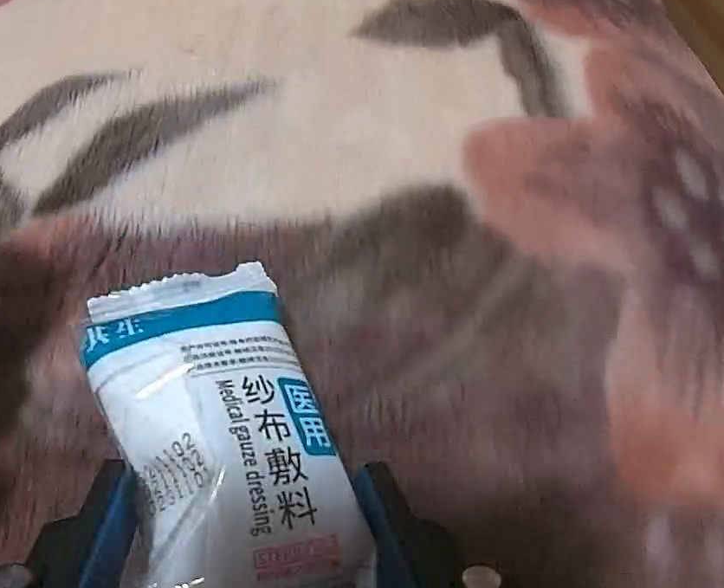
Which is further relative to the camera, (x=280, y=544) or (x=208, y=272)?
(x=208, y=272)

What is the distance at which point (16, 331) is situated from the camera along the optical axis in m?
0.163

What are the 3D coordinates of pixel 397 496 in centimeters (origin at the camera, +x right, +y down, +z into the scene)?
(0.8, 3.9, 10.0)

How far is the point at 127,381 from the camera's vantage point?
10.3 centimetres

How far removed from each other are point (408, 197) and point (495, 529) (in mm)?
105

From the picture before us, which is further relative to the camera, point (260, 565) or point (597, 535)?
point (597, 535)

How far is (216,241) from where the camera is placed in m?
0.175

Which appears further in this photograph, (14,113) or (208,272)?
(14,113)

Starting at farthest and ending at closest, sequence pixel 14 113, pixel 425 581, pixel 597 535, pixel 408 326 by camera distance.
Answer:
pixel 14 113, pixel 408 326, pixel 597 535, pixel 425 581

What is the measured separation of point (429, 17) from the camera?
0.749ft

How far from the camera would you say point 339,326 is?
0.157 m

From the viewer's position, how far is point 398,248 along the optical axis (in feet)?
0.545

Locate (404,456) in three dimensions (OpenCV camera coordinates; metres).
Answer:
(0.012, 0.042, 0.135)

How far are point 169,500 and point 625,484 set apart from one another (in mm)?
112

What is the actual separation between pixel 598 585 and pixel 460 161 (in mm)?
137

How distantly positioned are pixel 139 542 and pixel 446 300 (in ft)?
0.345

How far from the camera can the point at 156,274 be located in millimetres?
170

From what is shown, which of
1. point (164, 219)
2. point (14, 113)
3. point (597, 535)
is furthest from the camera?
point (14, 113)

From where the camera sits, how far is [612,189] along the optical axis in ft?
0.552

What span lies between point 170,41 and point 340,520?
0.227 meters

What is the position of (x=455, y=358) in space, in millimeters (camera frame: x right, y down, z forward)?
(26, 17, 147)

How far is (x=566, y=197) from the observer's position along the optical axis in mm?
168

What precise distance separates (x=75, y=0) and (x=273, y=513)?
38.9cm
